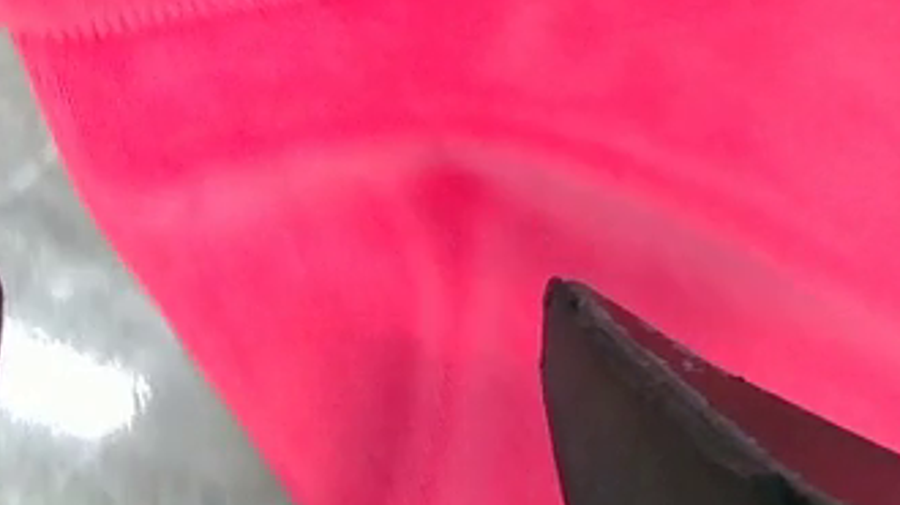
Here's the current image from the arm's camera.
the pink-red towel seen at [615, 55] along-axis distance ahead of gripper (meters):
0.12
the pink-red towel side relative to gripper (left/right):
right
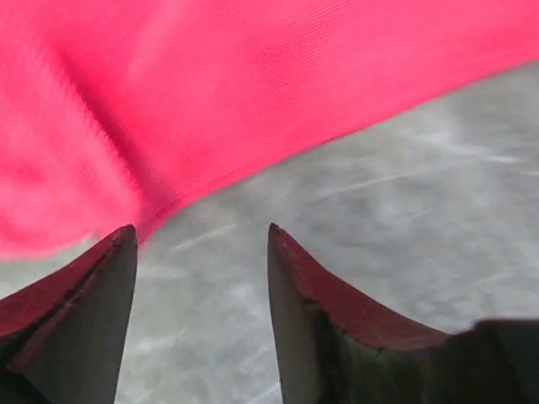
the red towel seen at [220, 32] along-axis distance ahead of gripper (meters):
0.08
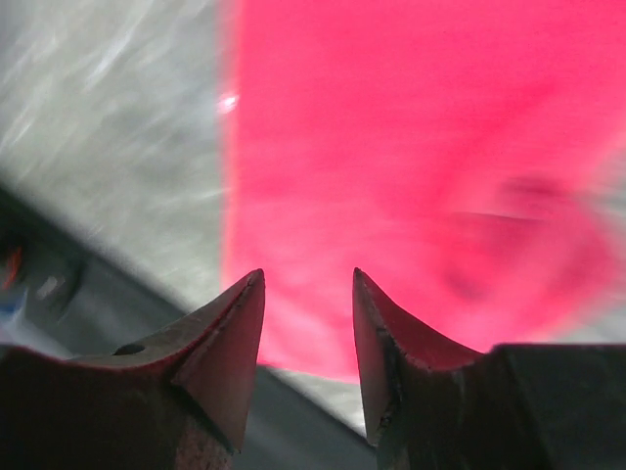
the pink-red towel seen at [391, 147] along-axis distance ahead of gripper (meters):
0.10
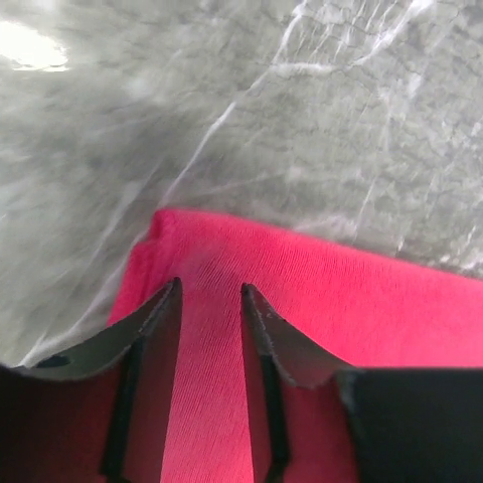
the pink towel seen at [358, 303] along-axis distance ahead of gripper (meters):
0.03
